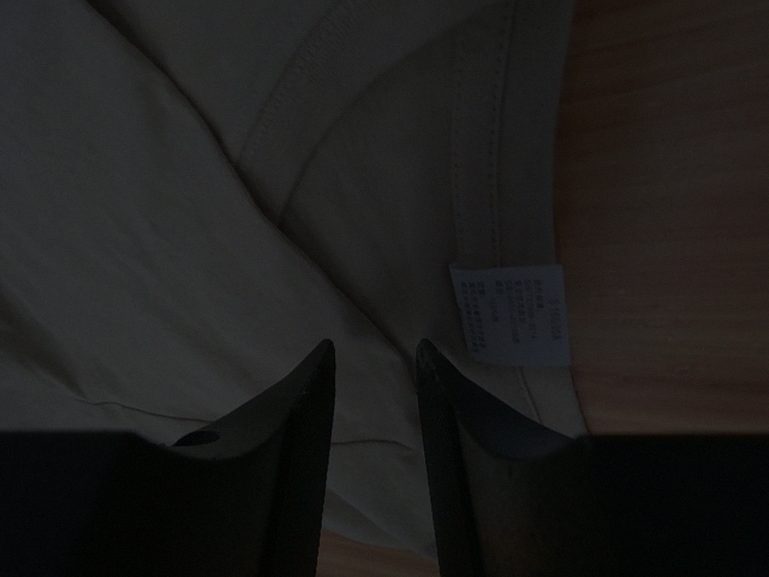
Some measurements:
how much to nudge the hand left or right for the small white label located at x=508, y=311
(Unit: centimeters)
right: 3.7
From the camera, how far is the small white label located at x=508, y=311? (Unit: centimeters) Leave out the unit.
12.9
